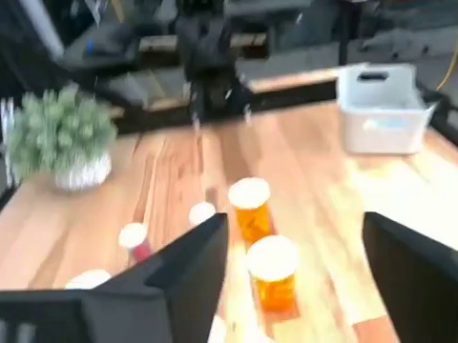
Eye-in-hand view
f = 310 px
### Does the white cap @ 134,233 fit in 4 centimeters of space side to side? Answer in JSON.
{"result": true}

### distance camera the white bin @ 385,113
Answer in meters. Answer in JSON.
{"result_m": 0.454}

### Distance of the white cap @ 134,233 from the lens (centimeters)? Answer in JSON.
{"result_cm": 33.2}

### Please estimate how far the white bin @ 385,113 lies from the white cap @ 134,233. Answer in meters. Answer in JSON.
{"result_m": 0.371}

